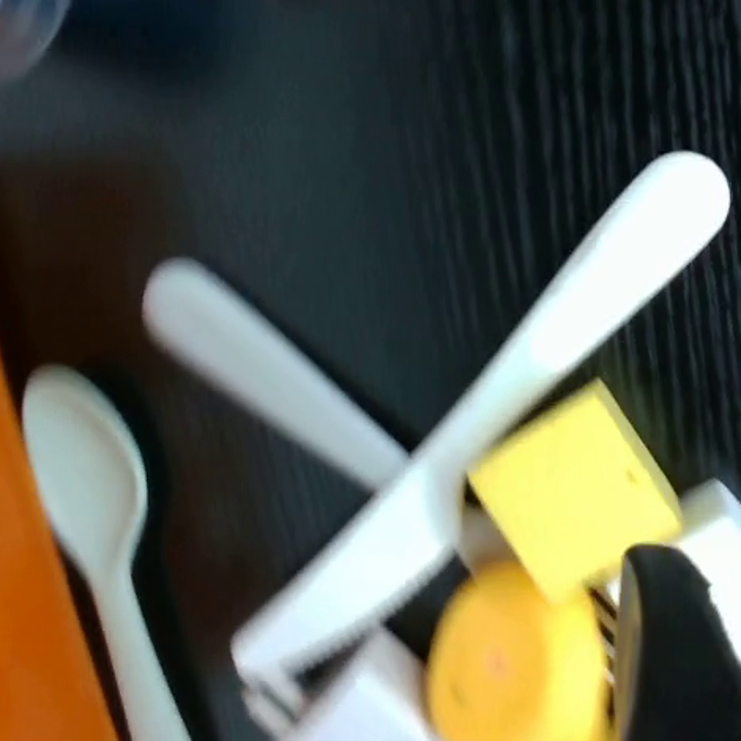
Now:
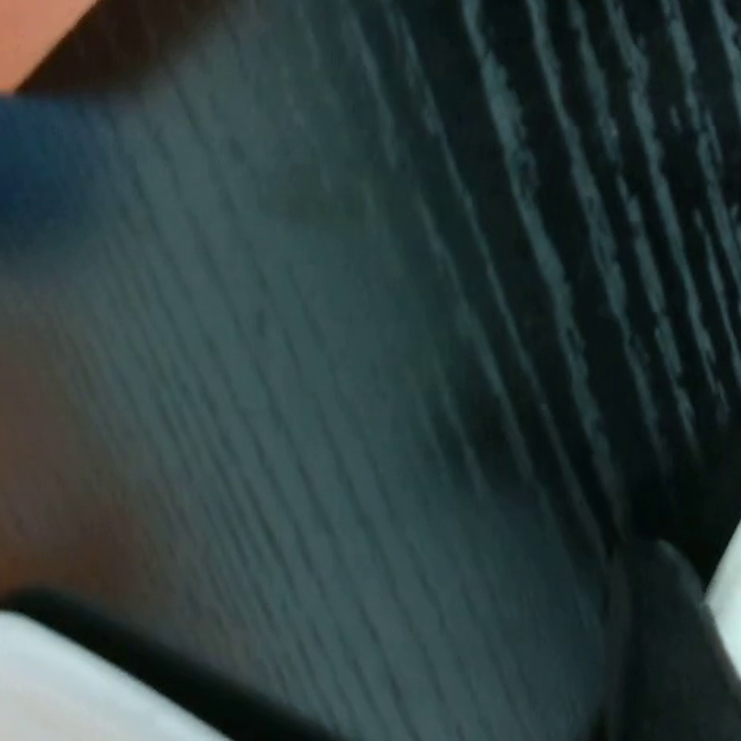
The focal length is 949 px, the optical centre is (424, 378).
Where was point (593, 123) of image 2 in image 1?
[550, 59]
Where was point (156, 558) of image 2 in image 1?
[284, 258]
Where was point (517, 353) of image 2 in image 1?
[493, 172]
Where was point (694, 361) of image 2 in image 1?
[579, 188]
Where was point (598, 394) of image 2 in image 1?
[530, 199]
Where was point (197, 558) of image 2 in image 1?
[306, 261]
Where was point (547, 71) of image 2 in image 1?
[532, 29]
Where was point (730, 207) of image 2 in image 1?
[608, 112]
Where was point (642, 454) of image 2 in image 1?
[546, 233]
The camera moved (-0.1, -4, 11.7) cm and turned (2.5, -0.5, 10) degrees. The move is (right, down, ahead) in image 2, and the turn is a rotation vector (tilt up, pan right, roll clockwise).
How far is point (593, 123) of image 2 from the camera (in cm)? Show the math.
In image 1: (550, 59)
Lens distortion: small
Corrected for the turn = (550, 59) rotated by (-2.5, 0.5, -10) degrees = (504, 87)
Parallax in x = 504 − 593 = -89 px
Pixels from centre = 504 − 424 = 80 px
Depth = (focal length × move right − pixels from centre × move ahead) / parallax = (949 × (-0.1) − 80 × 11.7) / (-89) = (-94.9 − 936) / (-89) = -1030.9 / (-89) = 11.6 cm
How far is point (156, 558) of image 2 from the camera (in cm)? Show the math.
In image 1: (284, 258)
Lens distortion: small
Corrected for the turn = (284, 258) rotated by (-2.5, 0.5, -10) degrees = (278, 325)
Parallax in y = 325 − 558 = -233 px
Pixels from centre = 325 − 378 = -53 px
Depth = (focal length × move down − pixels from centre × move ahead) / parallax = (949 × (-4) − (-53) × 11.7) / (-233) = (-3796 − (-620.1)) / (-233) = -3175.9 / (-233) = 13.6 cm
